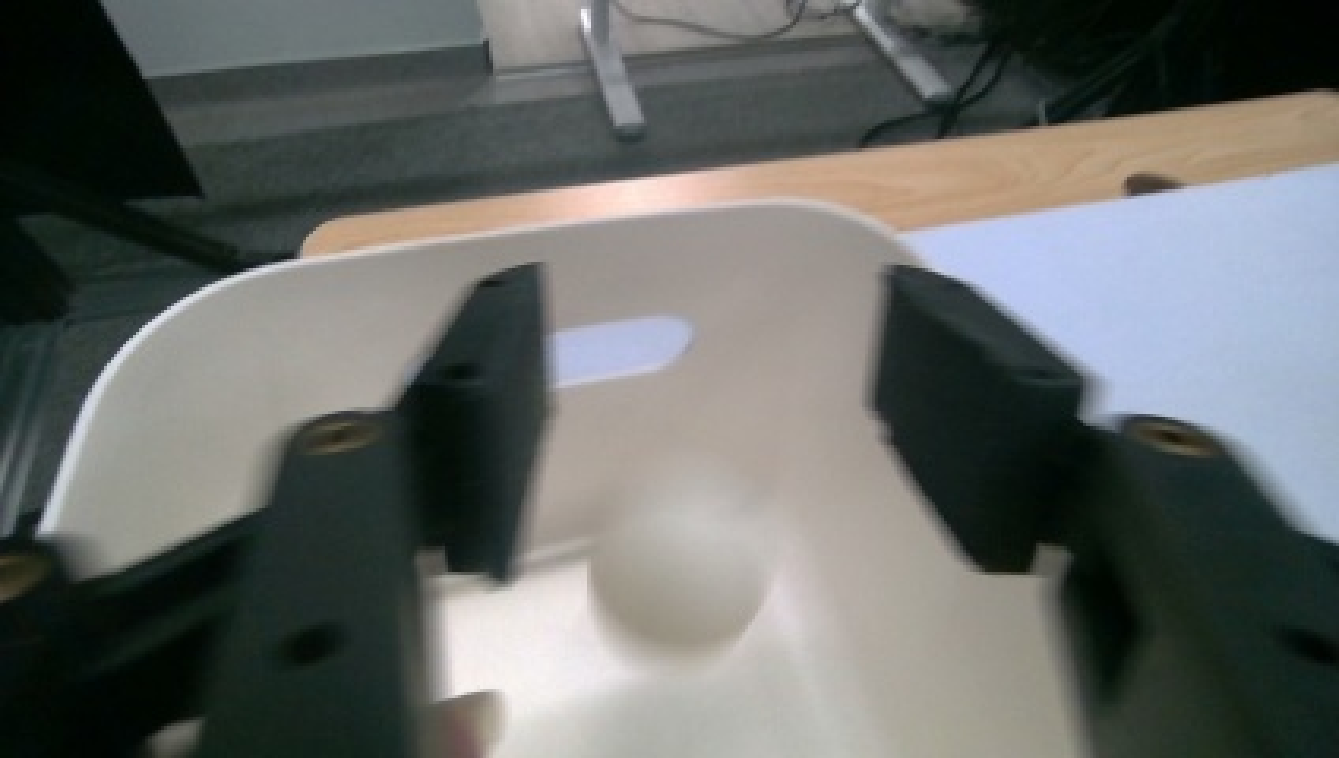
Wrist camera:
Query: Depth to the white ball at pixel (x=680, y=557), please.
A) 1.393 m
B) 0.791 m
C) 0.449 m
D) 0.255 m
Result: D
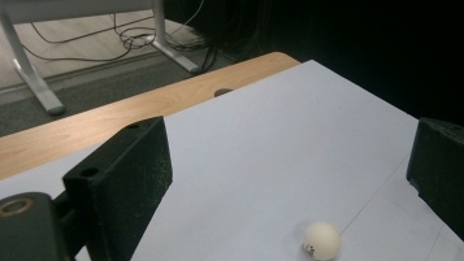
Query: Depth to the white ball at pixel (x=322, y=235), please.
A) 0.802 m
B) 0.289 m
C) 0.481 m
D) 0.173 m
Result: B
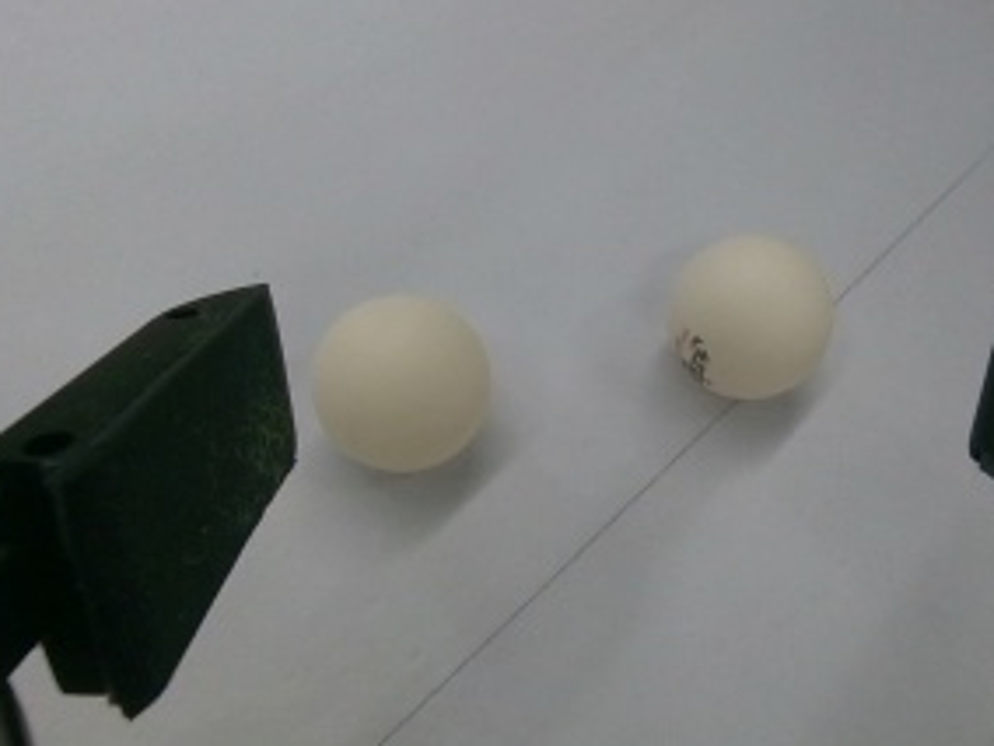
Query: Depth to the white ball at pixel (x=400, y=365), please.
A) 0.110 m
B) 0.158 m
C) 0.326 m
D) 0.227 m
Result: B
